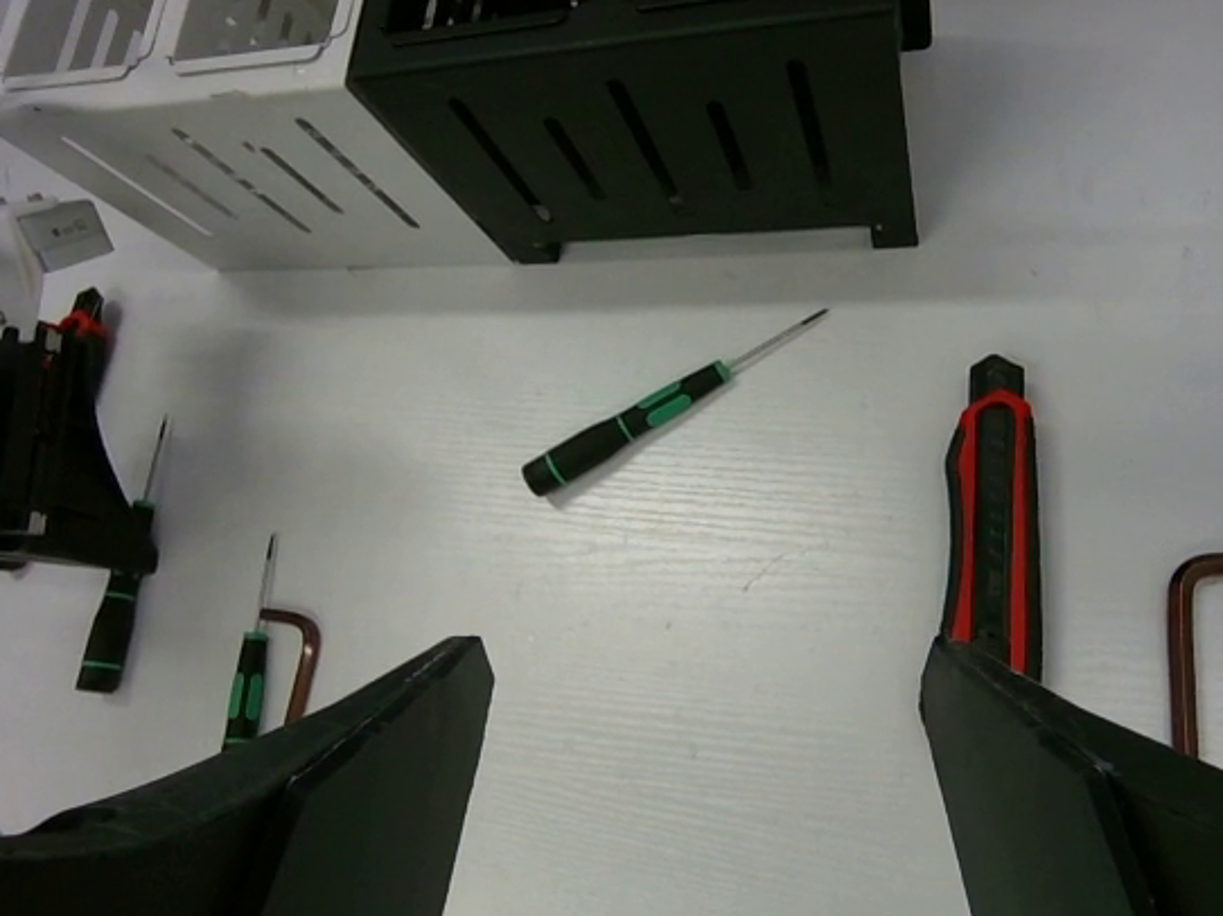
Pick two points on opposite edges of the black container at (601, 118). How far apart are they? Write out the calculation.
True span ≈ 19.0 cm
Edge pixels: (386, 128), (903, 128)
Span in pixels = 903 - 386 = 517 px
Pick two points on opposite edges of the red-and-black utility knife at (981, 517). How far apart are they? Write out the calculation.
True span ≈ 3.0 cm
Edge pixels: (951, 517), (1036, 517)
Span in pixels = 1036 - 951 = 85 px
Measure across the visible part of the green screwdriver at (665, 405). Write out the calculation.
True span ≈ 14.5 cm
Edge pixels: (529, 483), (827, 313)
Span in pixels = sqrt((827 - 529)^2 + (483 - 313)^2) = 343 px
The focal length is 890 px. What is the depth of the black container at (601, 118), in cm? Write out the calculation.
Distance = focal length * true span / span in pixels = 890 * 19.0 / 517 = 32.7 cm
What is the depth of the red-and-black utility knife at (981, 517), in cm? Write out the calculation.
Distance = focal length * true span / span in pixels = 890 * 3.0 / 85 = 31.4 cm
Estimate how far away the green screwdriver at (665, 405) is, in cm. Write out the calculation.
Distance = focal length * true span / span in pixels = 890 * 14.5 / 343 = 37.6 cm
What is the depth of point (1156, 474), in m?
0.323
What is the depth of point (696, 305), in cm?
39.4
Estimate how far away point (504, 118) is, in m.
0.320
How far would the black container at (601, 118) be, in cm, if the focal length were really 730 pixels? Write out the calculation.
Distance = focal length * true span / span in pixels = 730 * 19.0 / 517 = 26.8 cm
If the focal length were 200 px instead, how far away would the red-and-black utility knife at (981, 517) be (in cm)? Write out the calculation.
Distance = focal length * true span / span in pixels = 200 * 3.0 / 85 = 7.1 cm
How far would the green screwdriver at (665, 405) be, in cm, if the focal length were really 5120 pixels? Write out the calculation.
Distance = focal length * true span / span in pixels = 5120 * 14.5 / 343 = 216.4 cm
